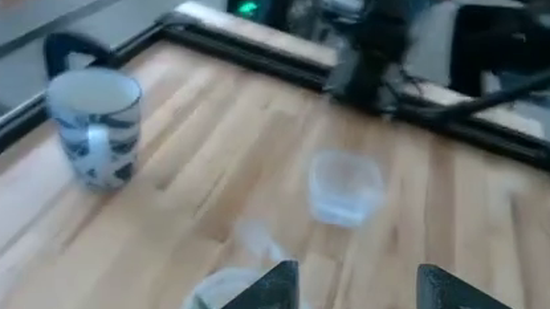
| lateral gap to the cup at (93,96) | left 9.6 in |
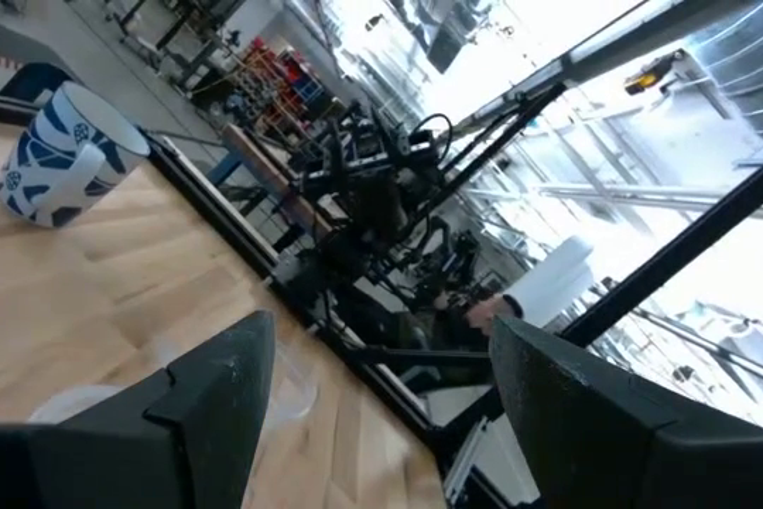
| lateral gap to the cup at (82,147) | left 9.0 in |
